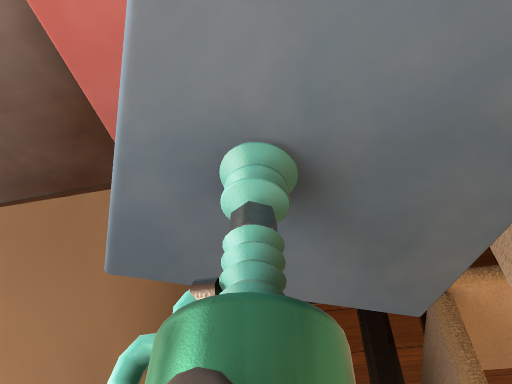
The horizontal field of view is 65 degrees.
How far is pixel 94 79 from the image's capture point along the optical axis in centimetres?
19.6

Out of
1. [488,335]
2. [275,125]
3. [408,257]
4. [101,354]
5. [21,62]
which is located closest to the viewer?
[275,125]

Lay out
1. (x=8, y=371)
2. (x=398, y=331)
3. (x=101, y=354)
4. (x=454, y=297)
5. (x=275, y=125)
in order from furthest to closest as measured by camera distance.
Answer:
1. (x=398, y=331)
2. (x=454, y=297)
3. (x=101, y=354)
4. (x=8, y=371)
5. (x=275, y=125)

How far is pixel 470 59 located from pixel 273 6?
2.09 inches

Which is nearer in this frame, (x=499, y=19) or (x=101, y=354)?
(x=499, y=19)

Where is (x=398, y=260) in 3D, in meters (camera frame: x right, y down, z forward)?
(0.055, 0.027, 0.156)

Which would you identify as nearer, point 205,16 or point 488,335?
point 205,16

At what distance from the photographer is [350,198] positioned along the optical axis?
0.13 meters

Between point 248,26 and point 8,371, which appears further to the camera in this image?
point 8,371

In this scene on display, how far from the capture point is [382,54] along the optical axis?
10.2 centimetres

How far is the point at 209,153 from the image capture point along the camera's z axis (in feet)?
0.39

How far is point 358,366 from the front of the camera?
2.19m

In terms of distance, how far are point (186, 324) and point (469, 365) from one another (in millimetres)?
835

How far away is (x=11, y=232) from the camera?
0.55 m

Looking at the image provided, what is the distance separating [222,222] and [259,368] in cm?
8.0

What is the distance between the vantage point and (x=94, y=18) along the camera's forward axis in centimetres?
17.7

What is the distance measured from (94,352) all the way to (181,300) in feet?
2.29

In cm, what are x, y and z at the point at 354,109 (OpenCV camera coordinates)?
(2.7, -2.3, 11.2)

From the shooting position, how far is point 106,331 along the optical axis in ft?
2.42

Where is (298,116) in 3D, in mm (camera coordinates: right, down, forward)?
(12, -21, 113)

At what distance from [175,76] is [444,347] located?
874 millimetres

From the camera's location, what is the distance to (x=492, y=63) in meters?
0.10

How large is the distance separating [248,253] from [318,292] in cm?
8.3
